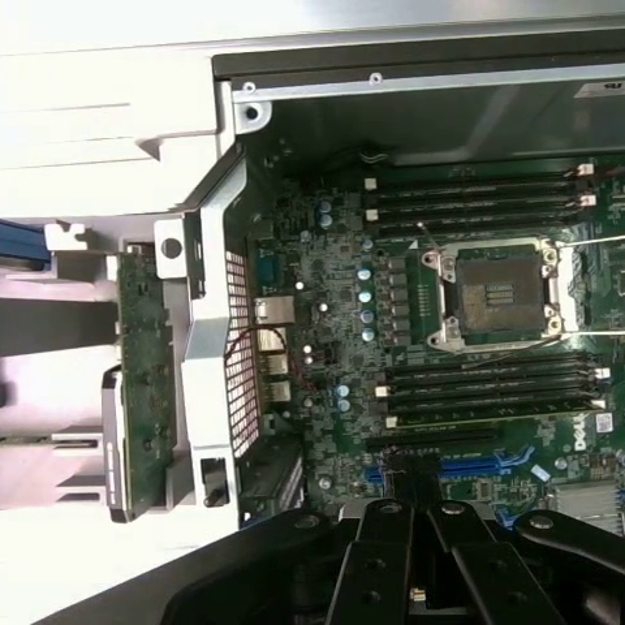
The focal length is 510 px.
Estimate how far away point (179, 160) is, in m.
0.202
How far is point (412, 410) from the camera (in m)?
0.344
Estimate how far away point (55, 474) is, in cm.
36.4
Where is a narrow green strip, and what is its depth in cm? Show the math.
Location: (145, 378)
Edges: (145, 254), (151, 509)
Apparent size = √((151 − 145)² + (509 − 254)²) = 255 px
True size ≈ 15.9 cm
Depth = focal length × true size ÷ apparent size = 510 × 15.9 ÷ 255 = 31.8 cm
